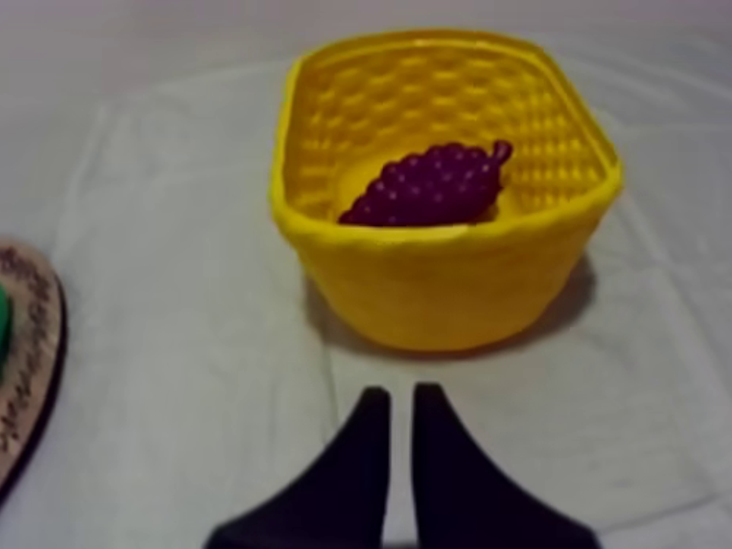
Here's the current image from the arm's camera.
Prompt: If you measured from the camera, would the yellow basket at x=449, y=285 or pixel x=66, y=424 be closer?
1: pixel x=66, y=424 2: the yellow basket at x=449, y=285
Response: 2

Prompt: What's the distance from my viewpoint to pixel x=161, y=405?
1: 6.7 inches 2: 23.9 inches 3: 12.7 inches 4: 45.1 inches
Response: 3

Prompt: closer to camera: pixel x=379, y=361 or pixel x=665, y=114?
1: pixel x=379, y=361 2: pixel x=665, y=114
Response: 1

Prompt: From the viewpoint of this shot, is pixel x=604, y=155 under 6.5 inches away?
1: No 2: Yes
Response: 1

